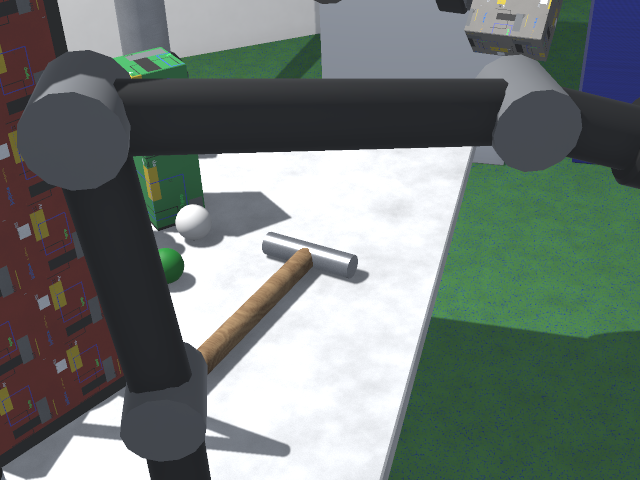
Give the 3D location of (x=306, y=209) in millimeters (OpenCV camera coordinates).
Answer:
(-17, -39, 1043)

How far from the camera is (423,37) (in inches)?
89.53

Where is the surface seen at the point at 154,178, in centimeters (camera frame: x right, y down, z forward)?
(-19.6, -7.3, 97.6)

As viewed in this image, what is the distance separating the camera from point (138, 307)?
1.568ft

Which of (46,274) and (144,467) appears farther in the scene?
(144,467)

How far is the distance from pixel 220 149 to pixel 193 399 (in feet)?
0.548

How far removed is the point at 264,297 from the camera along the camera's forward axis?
85.1cm

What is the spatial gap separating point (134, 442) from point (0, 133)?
206 mm

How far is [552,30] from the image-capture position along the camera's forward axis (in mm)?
1022

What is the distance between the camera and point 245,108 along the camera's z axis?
0.441m

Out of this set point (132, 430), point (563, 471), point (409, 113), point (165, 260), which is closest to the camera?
point (409, 113)

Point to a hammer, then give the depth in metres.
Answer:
(275, 289), 0.864 metres

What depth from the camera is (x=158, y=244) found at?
3.241 ft

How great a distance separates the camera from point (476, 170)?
2.401 metres

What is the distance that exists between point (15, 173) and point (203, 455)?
0.741ft

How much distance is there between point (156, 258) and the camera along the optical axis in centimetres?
47.9

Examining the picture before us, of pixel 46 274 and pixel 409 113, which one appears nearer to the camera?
pixel 409 113

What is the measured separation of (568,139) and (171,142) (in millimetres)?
237
